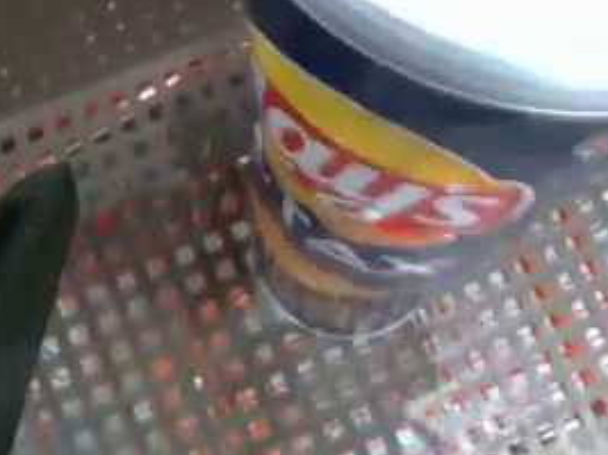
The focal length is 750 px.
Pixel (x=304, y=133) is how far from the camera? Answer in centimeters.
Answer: 9.4
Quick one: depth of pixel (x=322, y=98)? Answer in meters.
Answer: 0.082
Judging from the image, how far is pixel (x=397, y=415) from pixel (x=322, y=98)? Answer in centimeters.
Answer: 19.2
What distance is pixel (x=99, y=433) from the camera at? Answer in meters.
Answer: 0.248
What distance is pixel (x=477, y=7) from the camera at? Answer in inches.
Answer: 2.4
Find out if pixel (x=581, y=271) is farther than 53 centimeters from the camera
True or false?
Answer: False.
